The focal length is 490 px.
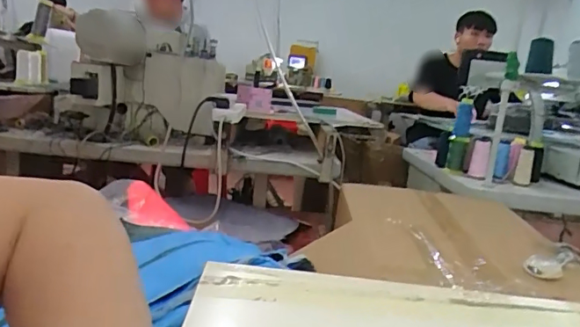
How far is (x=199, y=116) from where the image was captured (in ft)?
4.136

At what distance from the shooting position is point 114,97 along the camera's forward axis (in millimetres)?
1237

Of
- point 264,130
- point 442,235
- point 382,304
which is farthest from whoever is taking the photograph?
point 264,130

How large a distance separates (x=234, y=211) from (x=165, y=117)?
1.054 feet

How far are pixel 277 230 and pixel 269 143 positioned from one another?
1.200 feet

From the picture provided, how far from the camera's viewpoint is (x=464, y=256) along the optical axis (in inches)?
37.28

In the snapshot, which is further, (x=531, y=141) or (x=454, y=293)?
(x=531, y=141)

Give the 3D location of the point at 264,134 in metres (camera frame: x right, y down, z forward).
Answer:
(-0.075, -0.088, 1.462)

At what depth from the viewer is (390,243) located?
906mm

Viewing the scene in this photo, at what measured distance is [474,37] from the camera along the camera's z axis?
7.354 ft

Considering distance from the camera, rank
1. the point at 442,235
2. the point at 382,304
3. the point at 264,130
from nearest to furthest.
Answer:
the point at 382,304
the point at 442,235
the point at 264,130

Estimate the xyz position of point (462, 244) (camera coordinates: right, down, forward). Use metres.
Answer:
(0.337, 0.158, 0.950)

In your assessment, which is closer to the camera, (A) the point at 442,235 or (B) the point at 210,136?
(A) the point at 442,235

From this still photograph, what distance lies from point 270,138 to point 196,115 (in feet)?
0.929

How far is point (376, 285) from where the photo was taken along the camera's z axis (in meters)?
0.629

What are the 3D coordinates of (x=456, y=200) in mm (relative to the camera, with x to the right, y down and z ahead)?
(382, 86, 1120)

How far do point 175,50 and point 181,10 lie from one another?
0.697 meters

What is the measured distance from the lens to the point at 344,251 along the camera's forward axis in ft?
3.004

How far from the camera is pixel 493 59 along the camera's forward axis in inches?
69.08

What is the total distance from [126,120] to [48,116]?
211 millimetres

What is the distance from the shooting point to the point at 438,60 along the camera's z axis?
8.044ft

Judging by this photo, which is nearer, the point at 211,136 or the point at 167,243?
the point at 167,243

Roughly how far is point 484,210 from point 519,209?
23.7cm
